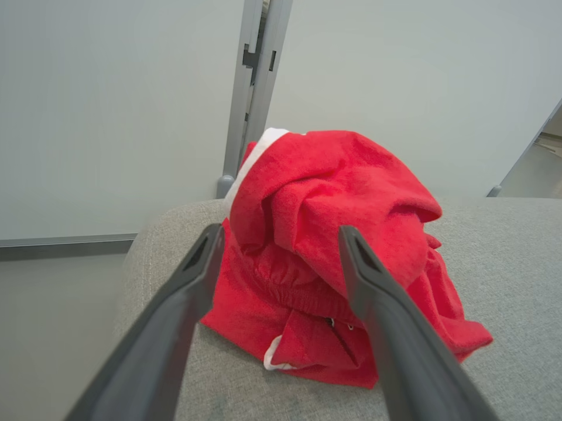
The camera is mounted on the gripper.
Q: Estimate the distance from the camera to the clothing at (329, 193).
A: ~6.5 inches
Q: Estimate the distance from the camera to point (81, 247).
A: ~25.8 inches
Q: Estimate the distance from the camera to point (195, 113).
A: ~21.6 inches
